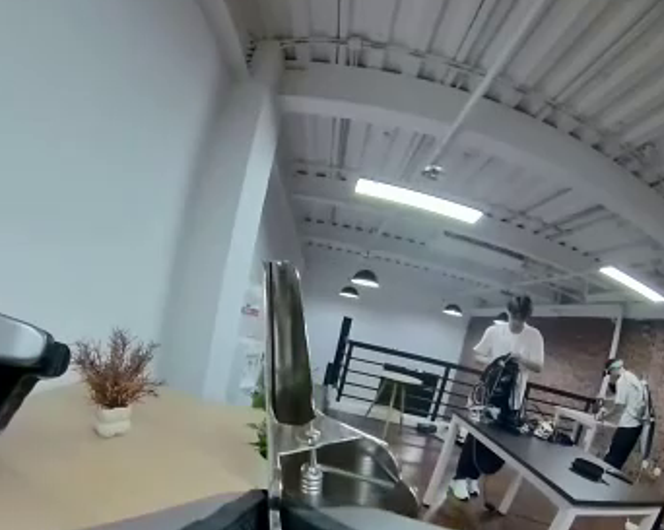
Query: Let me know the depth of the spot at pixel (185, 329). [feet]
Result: The spot at pixel (185, 329) sits about 4.9 feet away.
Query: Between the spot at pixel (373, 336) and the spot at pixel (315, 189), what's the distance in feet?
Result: 8.4 feet
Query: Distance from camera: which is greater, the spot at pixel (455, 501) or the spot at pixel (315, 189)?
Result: My answer is the spot at pixel (315, 189).
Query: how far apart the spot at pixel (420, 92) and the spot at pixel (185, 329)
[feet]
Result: Around 7.2 feet, point to point.
